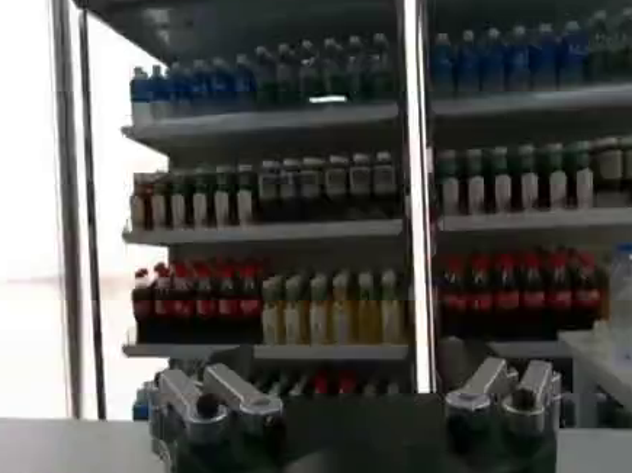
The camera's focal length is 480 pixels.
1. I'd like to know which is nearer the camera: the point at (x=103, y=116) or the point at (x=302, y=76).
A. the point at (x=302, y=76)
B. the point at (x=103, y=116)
A
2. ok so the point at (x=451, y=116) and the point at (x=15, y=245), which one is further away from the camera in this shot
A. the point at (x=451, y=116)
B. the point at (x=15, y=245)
B
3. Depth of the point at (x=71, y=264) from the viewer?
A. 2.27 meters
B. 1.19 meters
A
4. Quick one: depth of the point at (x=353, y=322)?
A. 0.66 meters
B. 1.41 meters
B
